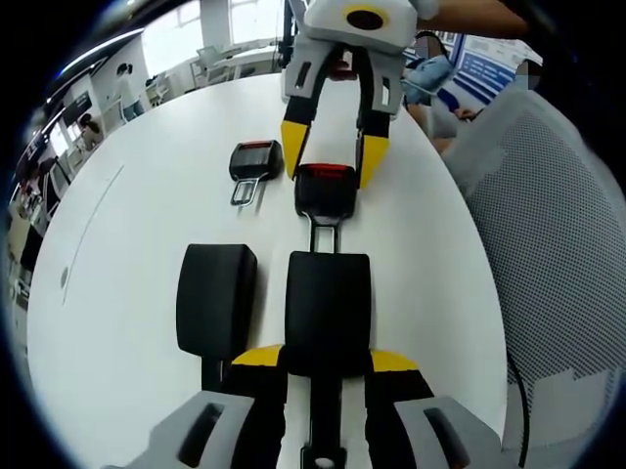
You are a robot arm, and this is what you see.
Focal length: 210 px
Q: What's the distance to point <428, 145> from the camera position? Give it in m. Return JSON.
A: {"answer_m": 0.265}
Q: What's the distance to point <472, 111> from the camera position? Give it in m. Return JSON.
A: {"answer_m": 0.682}
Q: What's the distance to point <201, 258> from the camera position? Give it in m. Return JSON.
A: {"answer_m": 0.127}
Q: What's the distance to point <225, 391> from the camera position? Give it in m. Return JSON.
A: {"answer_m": 0.060}
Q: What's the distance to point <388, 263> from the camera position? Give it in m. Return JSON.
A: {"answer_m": 0.166}
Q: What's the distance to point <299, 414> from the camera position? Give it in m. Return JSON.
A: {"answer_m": 0.108}
